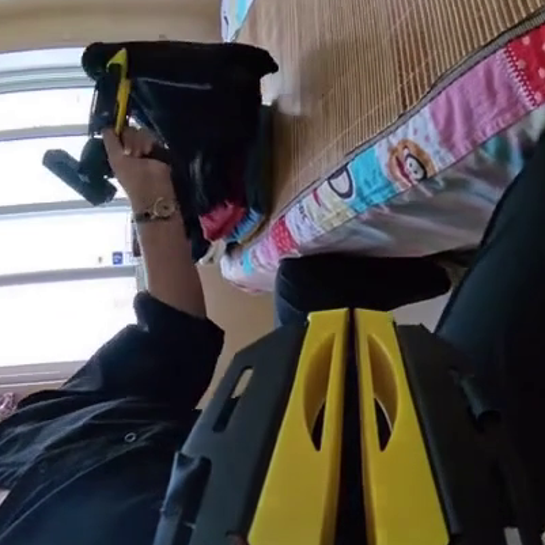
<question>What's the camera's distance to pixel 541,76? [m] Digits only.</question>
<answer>0.226</answer>
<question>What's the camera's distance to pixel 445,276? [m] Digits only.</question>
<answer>0.906</answer>
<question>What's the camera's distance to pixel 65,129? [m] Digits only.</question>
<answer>2.002</answer>
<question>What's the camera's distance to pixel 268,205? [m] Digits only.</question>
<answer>0.935</answer>
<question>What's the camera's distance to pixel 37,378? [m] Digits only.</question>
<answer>1.785</answer>
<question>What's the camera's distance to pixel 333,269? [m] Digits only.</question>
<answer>0.824</answer>
